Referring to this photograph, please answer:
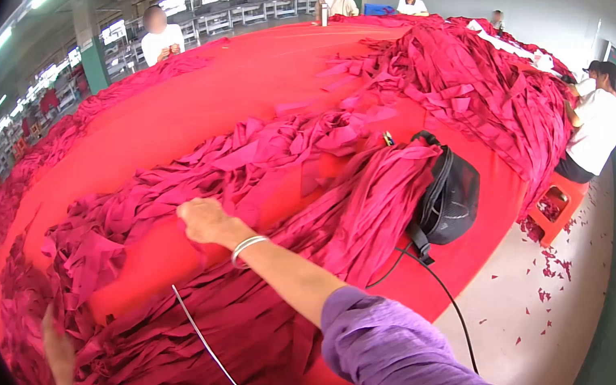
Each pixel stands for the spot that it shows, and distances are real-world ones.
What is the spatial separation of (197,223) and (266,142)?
1.145 ft

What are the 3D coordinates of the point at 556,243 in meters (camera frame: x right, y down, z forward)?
(1.725, 0.390, 1.064)

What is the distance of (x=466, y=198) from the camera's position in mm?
488

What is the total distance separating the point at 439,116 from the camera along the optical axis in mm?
760

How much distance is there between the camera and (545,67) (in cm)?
151.4

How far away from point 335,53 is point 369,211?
1131 millimetres

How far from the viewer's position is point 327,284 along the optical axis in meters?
0.266

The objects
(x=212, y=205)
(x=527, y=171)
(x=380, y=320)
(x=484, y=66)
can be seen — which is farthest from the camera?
(x=484, y=66)

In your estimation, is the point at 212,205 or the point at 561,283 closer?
the point at 212,205

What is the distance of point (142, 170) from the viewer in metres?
0.582

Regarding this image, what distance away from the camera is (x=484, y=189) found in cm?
54.5

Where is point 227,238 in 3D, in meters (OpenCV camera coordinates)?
(-0.113, 0.064, 0.333)

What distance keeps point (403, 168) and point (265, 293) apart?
0.376 m

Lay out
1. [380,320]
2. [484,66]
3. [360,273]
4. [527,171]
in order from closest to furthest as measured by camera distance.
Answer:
[380,320], [360,273], [527,171], [484,66]

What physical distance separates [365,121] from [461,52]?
555 millimetres

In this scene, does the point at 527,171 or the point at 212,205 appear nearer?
the point at 212,205

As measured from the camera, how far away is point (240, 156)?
0.598 m

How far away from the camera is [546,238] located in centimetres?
109.9

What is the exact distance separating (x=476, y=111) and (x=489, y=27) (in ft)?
13.024

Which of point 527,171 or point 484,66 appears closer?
point 527,171

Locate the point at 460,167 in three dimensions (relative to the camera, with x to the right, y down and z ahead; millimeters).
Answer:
(359, -59, 507)

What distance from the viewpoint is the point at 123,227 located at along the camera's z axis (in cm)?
50.4

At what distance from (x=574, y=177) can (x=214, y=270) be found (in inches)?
70.24
